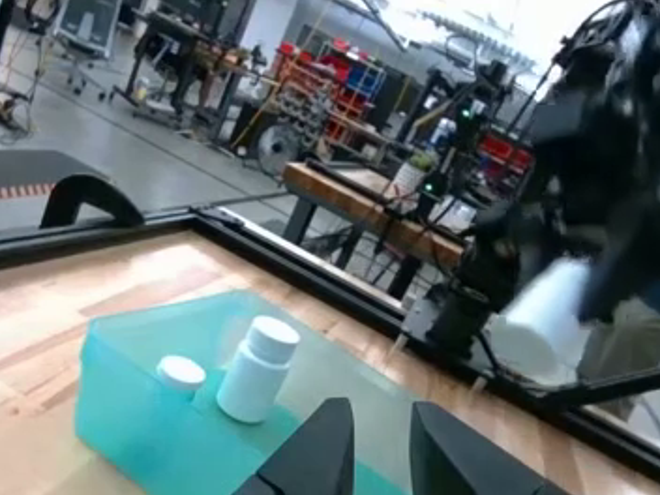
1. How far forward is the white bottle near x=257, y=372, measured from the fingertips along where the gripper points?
Still 29.9 cm.
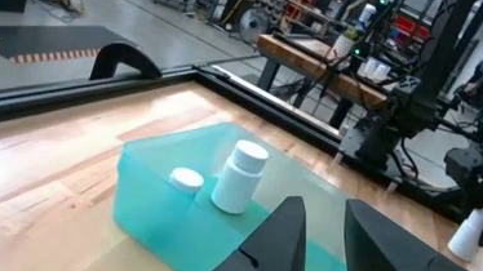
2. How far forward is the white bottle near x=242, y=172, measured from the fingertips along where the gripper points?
Still 29.8 cm.
